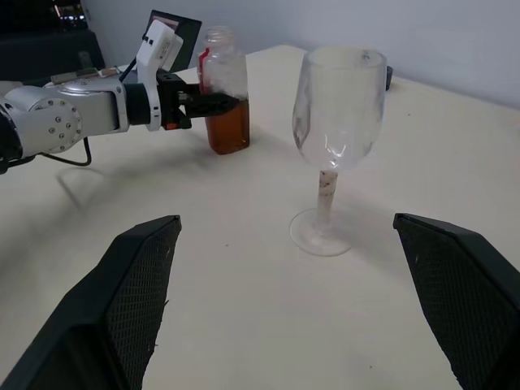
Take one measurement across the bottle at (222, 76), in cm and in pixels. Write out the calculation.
Physical size ≈ 15.4 cm
Endpoints: (220, 26), (227, 153)
Size in the image = √((227 - 220)² + (153 - 26)²) = 127 px
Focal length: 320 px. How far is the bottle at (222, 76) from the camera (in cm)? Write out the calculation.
Depth = focal length × physical size / size in the image = 320 × 15.4 / 127 = 38.8 cm
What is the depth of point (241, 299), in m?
0.263
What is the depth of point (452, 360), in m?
0.074
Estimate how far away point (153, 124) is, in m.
0.367
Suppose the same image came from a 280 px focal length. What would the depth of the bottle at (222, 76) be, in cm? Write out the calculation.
Depth = focal length × physical size / size in the image = 280 × 15.4 / 127 = 34.0 cm
